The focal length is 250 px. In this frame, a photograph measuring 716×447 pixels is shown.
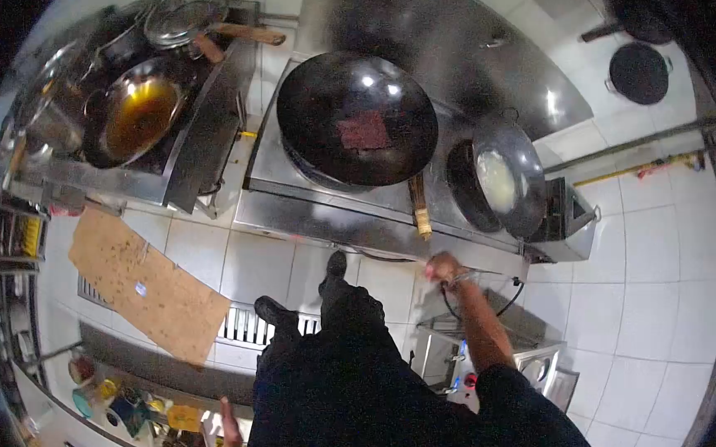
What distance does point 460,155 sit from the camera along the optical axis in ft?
3.13

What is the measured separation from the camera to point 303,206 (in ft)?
2.48

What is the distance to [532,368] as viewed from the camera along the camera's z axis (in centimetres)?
83.4

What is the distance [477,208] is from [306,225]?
2.235 ft

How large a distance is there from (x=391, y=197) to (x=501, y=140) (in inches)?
24.46

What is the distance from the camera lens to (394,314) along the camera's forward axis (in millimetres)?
1654

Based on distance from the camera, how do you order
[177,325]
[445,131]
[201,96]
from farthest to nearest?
1. [177,325]
2. [445,131]
3. [201,96]

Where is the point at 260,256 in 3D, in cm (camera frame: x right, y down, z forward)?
(-58.0, 19.1, 142.6)

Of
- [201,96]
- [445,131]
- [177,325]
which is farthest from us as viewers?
[177,325]

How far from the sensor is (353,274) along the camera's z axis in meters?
1.55

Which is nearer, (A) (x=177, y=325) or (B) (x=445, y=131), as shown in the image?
(B) (x=445, y=131)

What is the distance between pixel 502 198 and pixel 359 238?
25.68 inches

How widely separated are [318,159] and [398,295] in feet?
3.98

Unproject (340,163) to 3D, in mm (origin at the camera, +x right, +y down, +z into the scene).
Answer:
(-53, -179, 743)

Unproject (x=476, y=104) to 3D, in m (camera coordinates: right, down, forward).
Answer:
(0.534, -0.554, 0.972)

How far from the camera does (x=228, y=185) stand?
1.46 m

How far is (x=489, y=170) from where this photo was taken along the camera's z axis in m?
0.95

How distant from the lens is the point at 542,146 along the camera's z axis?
1097 millimetres

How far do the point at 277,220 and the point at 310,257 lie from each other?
30.39 inches

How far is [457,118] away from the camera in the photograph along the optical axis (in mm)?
964

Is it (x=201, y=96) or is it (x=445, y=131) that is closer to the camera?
(x=201, y=96)

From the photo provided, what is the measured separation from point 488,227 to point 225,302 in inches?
59.47

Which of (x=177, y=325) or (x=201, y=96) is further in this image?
(x=177, y=325)
